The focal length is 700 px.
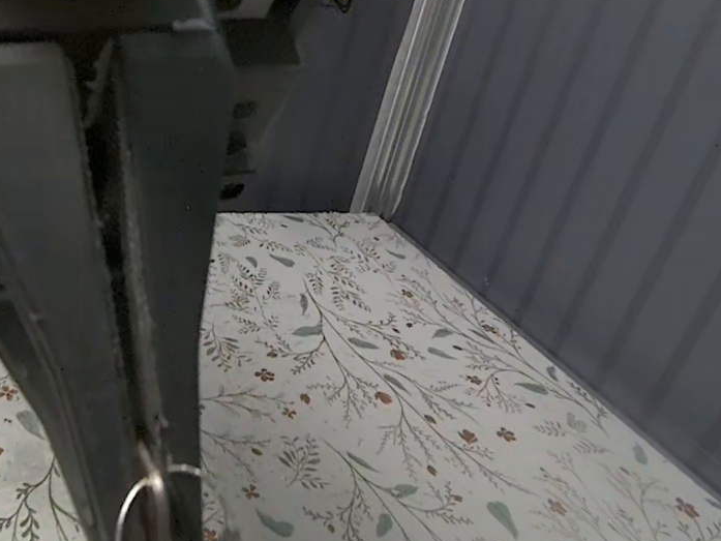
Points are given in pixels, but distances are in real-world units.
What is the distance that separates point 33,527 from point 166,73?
1.217 ft

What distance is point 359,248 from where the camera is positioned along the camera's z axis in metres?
0.874

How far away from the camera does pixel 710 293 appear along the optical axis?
70.1 centimetres

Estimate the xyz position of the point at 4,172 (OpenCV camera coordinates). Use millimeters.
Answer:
(-51, -13, 92)

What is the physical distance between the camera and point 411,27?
0.934 m

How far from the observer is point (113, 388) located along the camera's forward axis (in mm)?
100

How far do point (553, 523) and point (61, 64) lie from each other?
536 mm

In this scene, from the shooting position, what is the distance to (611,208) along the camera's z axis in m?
0.773

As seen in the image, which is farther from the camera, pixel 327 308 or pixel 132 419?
pixel 327 308

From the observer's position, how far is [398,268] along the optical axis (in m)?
0.860

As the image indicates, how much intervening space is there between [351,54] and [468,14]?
153 mm

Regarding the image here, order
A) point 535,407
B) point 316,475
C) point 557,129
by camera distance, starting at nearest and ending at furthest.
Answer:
point 316,475
point 535,407
point 557,129

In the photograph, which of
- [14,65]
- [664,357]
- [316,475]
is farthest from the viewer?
[664,357]

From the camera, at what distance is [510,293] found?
2.885 ft

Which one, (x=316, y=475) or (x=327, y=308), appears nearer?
(x=316, y=475)

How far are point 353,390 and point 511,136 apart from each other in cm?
39.9

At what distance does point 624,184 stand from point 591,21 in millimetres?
167

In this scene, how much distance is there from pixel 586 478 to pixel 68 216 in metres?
0.591

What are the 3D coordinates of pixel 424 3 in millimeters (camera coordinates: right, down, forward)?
(75, -326, 919)

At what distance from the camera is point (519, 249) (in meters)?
0.866

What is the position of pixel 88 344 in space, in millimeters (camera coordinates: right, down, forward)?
(-41, 10, 99)

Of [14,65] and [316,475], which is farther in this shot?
[316,475]

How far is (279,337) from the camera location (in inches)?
25.54
